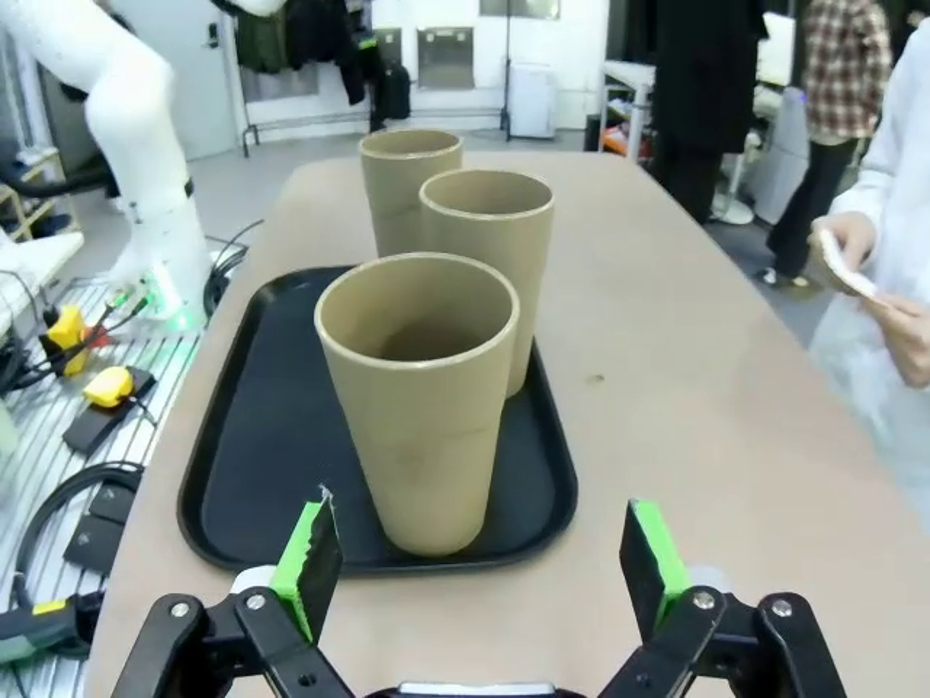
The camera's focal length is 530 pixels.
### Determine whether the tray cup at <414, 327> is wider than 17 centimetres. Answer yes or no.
no

